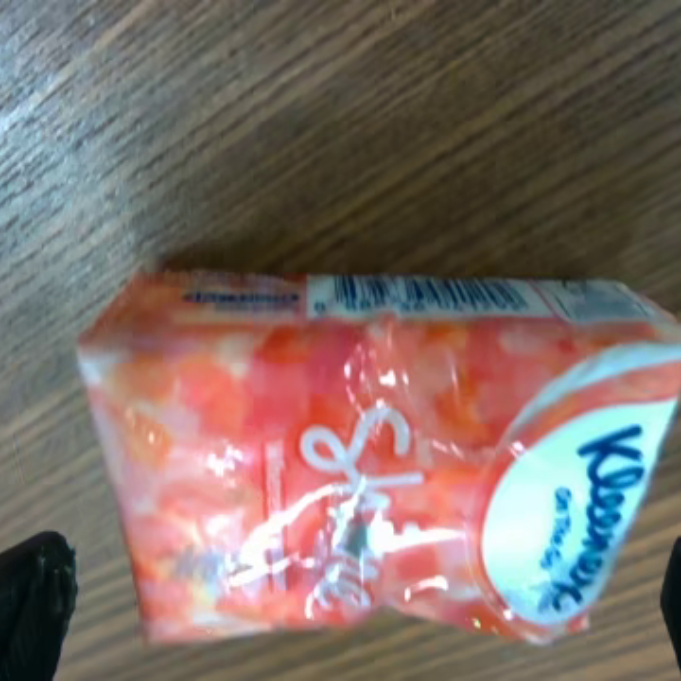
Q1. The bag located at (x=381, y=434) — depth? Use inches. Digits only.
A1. 2.9

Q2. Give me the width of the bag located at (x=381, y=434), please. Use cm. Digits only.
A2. 4.5

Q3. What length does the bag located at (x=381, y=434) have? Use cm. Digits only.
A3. 6.8

